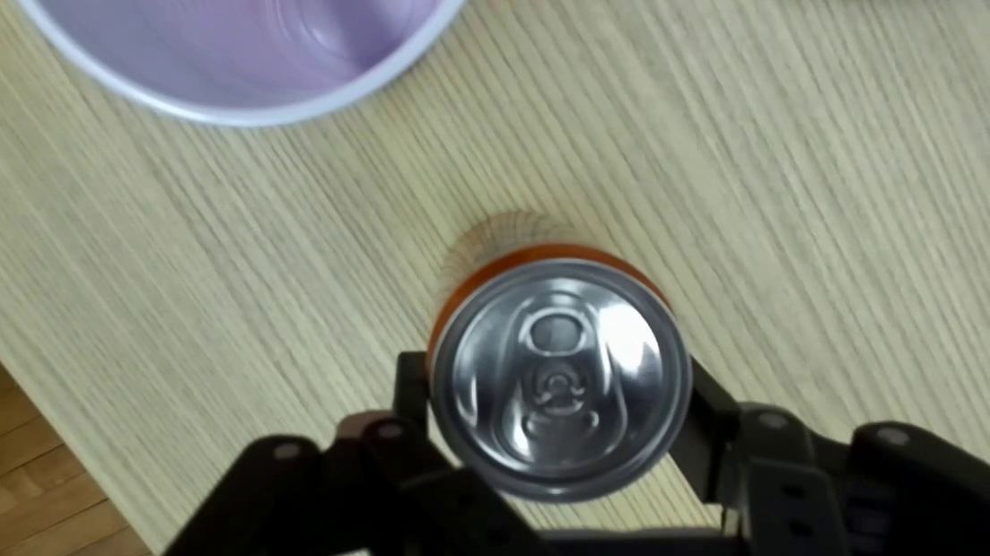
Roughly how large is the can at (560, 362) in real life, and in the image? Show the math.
Physical span ≈ 5.6 cm
Endpoints: (430, 334), (690, 390)
Span in the image = √((690 - 430)² + (390 - 334)²) = 266 px
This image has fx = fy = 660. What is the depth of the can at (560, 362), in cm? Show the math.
Distance = focal length × physical span / span in the image = 660 × 5.6 / 266 = 13.9 cm
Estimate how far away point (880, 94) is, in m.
0.21
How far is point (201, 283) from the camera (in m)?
0.25
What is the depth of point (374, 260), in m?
0.24
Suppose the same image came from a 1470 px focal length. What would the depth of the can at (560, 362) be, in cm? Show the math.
Distance = focal length × physical span / span in the image = 1470 × 5.6 / 266 = 30.9 cm
